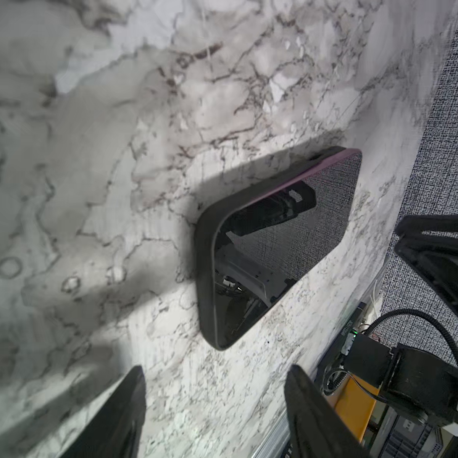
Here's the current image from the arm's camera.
Along the tool axis, the phone case at (204, 278) sits beyond the tool tip by 29 millimeters.
Pointing the fingers straight at the phone case at (204, 278) calls for a shift of 3 millimeters to the left and 23 millimeters up.
